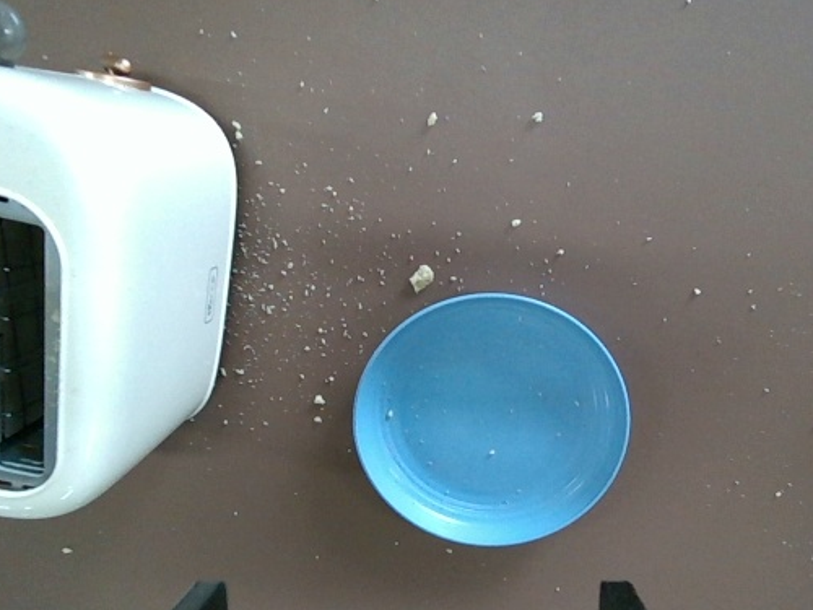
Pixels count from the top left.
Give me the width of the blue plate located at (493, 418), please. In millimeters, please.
196 mm.
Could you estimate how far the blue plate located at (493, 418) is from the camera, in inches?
18.4 in.
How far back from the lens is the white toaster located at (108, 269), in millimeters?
288 mm.
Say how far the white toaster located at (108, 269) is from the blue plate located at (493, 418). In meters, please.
0.274 m.
